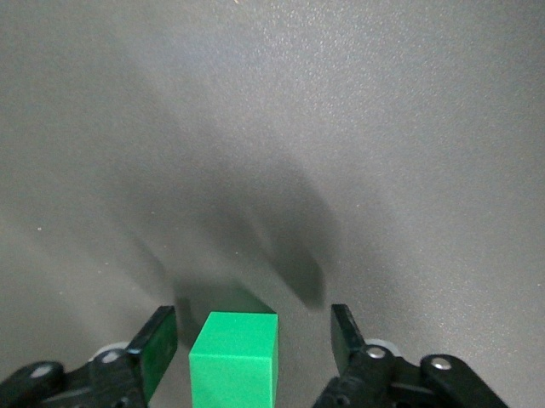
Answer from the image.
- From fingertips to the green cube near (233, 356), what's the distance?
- Looks like 3.1 cm.
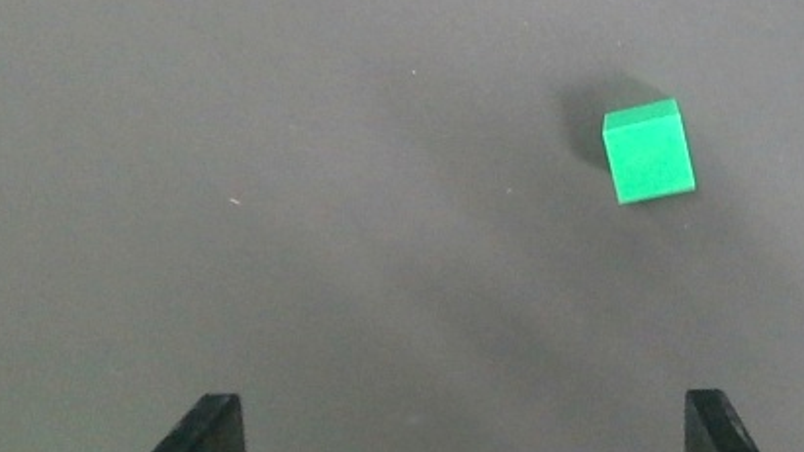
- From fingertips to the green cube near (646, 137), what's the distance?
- Looks like 20.7 cm.
